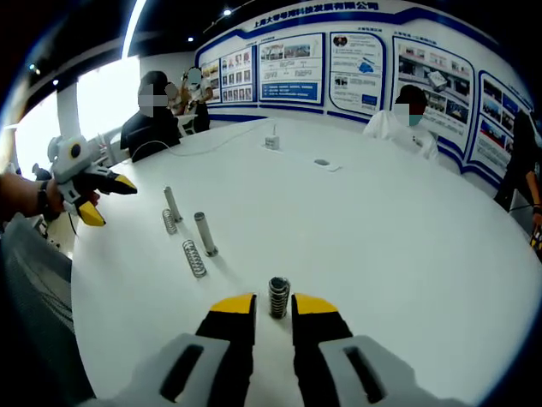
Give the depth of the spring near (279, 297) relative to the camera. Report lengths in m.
Around 0.114 meters.
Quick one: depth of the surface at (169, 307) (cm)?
Around 14.2 centimeters.
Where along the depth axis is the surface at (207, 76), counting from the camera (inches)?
Around 131.4 inches.
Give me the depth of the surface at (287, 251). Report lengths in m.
Around 0.210 meters.
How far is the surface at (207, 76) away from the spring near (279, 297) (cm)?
Around 473.1 centimeters.
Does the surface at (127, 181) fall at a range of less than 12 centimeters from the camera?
No.
